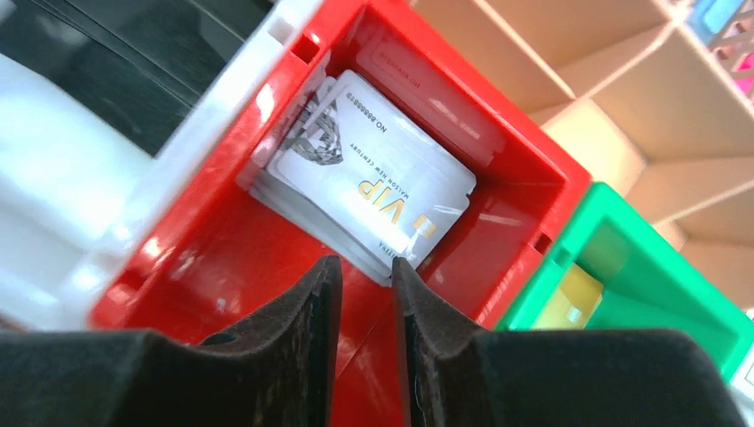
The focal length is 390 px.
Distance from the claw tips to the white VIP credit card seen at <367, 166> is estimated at 5.7 cm.
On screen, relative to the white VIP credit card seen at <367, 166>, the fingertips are lower.
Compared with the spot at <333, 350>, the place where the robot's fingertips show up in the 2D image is higher.
